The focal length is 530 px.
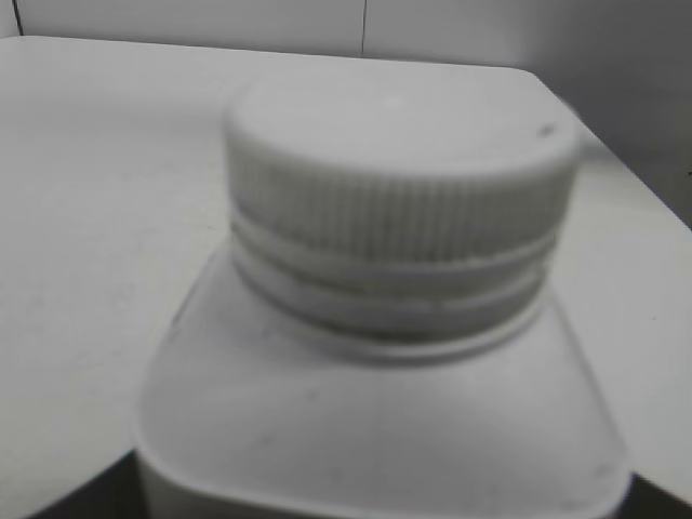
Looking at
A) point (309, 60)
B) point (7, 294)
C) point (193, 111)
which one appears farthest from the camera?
point (309, 60)

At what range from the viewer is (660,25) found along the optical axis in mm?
584

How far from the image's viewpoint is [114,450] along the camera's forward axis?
0.16 metres

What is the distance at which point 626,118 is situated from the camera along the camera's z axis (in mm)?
639

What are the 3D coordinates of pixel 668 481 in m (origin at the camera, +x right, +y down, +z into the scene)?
(0.098, 0.073, 0.163)

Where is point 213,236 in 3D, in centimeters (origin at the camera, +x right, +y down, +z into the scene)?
(-6.7, -0.3, 26.8)

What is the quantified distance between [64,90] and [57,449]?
0.38 m

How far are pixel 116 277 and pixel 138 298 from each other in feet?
0.07

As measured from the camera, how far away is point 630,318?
9.18 inches

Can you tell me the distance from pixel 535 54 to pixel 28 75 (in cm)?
51.9

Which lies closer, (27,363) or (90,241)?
(27,363)

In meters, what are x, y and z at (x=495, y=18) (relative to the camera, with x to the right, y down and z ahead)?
(0.165, -0.246, 0.592)

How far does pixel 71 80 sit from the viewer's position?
0.47 m

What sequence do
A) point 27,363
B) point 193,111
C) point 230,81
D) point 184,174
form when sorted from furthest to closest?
point 230,81, point 193,111, point 184,174, point 27,363

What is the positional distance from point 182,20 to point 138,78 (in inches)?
6.03

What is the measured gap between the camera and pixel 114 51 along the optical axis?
572 mm

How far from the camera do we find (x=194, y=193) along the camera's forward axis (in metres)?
0.31

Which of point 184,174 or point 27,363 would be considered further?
point 184,174

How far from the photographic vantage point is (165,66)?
1.754ft

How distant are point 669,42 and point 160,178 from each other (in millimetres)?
572

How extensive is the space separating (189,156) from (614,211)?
26.9cm

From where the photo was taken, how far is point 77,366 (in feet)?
0.61

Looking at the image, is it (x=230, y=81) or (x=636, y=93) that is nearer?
(x=230, y=81)
